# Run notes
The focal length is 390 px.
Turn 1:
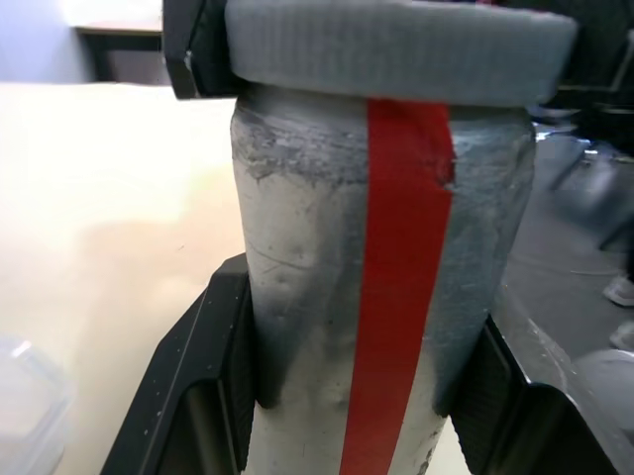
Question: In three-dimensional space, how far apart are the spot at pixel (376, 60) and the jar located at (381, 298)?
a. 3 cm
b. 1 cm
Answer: a

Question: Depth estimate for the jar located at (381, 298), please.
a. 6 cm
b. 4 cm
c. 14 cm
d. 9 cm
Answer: a

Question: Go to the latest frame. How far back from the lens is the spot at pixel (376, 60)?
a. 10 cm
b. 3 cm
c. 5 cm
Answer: c

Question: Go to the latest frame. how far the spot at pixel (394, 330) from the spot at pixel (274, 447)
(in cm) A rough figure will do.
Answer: 4 cm

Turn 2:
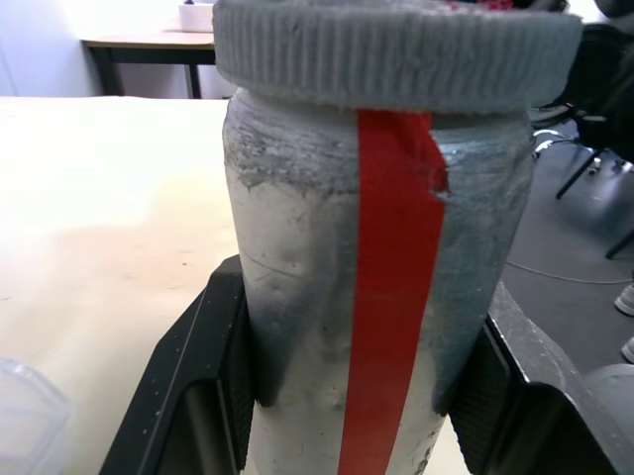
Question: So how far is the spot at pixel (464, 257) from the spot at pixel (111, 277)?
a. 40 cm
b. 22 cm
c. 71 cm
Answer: b

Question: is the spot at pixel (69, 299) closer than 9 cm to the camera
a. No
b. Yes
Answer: a

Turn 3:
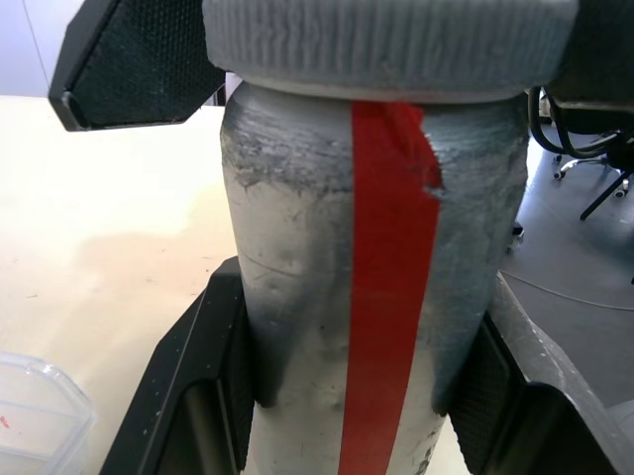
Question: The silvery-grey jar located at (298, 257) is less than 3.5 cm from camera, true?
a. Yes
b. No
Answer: b

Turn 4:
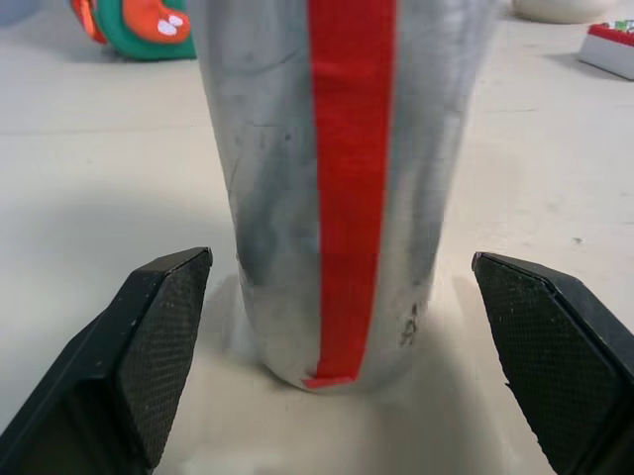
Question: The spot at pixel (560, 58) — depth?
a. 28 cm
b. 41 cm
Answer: a

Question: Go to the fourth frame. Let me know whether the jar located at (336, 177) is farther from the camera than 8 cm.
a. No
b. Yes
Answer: a

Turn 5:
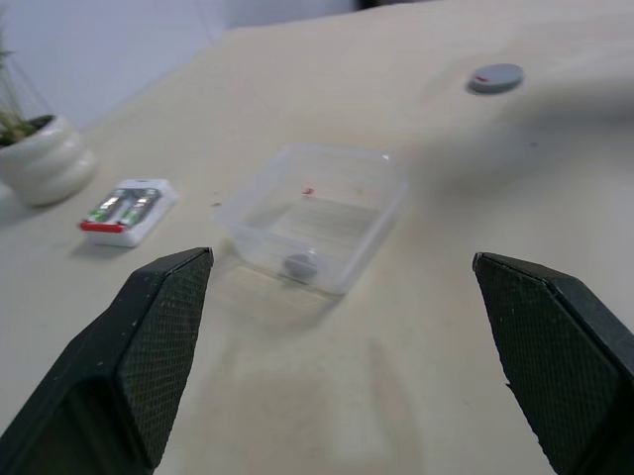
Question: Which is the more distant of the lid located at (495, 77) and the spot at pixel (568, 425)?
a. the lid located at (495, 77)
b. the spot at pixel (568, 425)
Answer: a

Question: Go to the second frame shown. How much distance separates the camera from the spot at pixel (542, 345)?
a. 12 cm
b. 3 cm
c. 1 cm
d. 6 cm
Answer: d

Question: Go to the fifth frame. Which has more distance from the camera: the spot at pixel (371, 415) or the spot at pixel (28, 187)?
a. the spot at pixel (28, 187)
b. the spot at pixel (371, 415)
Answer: a

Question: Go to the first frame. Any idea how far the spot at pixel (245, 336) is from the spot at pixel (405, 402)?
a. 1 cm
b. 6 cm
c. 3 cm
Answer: c

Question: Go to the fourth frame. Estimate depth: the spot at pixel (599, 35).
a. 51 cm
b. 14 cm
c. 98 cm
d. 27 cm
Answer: d

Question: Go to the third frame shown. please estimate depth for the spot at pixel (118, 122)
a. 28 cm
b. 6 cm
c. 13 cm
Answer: b

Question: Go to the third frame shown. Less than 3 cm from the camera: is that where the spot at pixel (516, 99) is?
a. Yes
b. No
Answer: b

